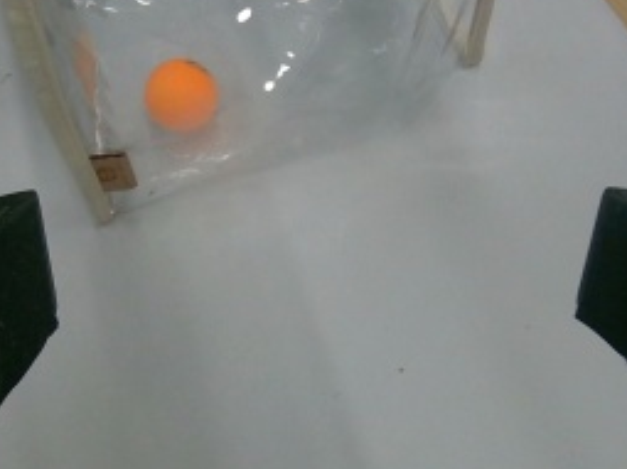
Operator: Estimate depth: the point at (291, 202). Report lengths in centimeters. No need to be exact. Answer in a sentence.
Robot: The point at (291, 202) has a depth from the camera of 30 centimeters.
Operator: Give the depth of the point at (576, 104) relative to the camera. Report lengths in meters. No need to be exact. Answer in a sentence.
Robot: The distance from the camera to the point at (576, 104) is 0.32 meters.
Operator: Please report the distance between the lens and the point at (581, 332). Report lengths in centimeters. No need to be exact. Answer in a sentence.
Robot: From where the picture was taken, the point at (581, 332) is about 28 centimeters away.
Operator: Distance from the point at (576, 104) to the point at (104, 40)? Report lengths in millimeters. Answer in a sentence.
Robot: The real-world distance between the point at (104, 40) and the point at (576, 104) is approximately 290 millimeters.
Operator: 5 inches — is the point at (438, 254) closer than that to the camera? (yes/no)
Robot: no
